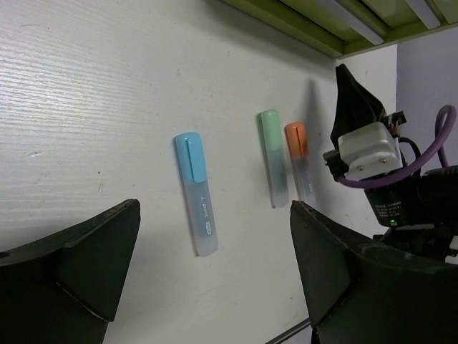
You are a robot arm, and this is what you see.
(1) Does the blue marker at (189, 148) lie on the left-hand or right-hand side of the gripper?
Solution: Confirmed: left.
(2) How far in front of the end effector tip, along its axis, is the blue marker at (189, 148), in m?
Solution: Close to 0.093 meters.
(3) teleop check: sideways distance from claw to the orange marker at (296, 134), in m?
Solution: 0.097 meters right, approximately.
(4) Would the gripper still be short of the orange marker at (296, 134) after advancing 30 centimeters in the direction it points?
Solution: No.
